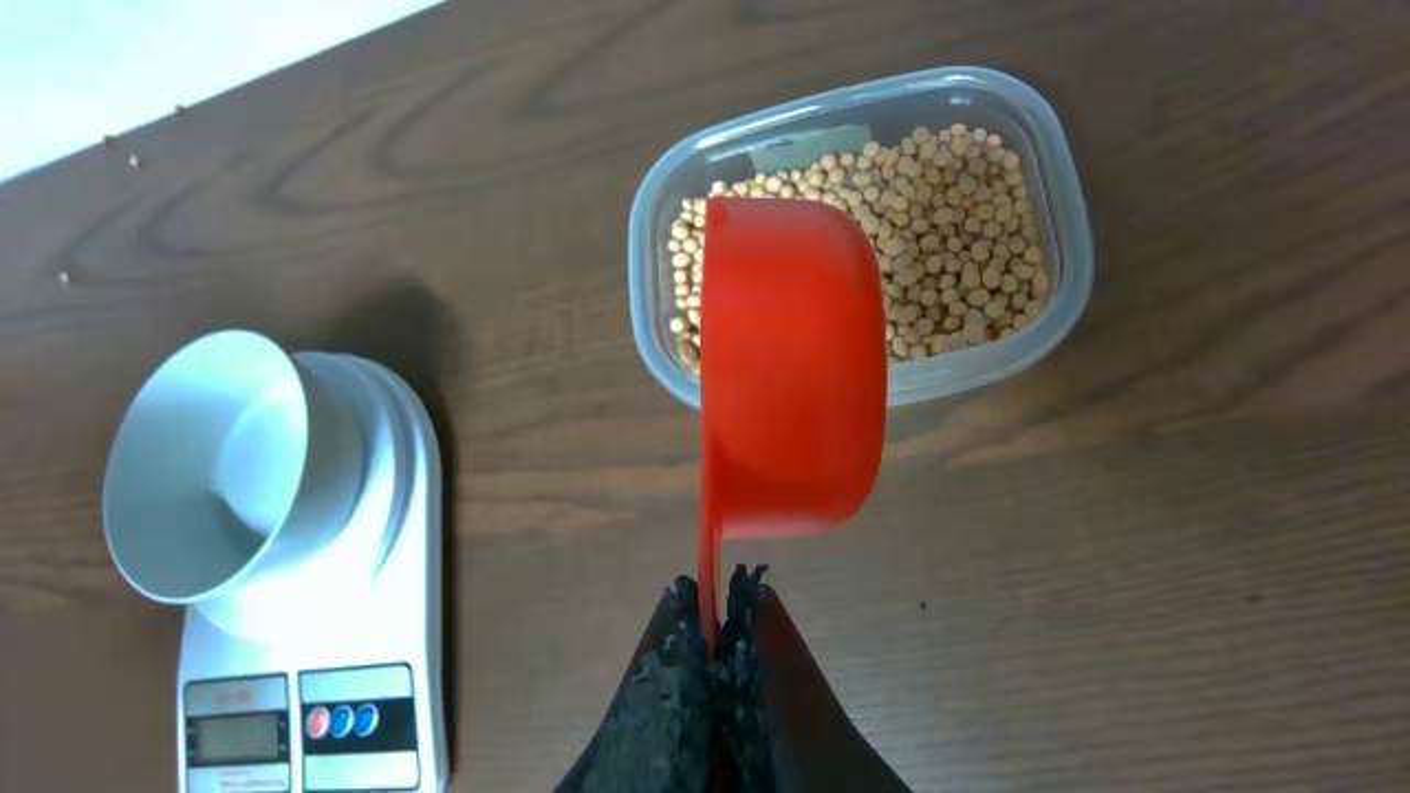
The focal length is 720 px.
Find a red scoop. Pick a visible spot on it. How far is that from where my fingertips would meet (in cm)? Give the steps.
Where the fingertips would meet: at (696, 655), depth: about 9.5 cm
Red scoop: at (794, 362), depth: about 9.5 cm
Ahead = object depth - fingertip depth = 9.5 - 9.5 = 0.0 cm
Right of the fingertips: about 1.3 cm
Down from the fingertips: about -3.9 cm
Straight-line distance = sqrt(ahead^2 + right^2 + down^2) = sqrt(0.0^2 + 1.3^2 + (-3.9)^2) = 4.1 cm
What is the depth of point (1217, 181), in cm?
28.5
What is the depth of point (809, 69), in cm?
35.9
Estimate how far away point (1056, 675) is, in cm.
26.0
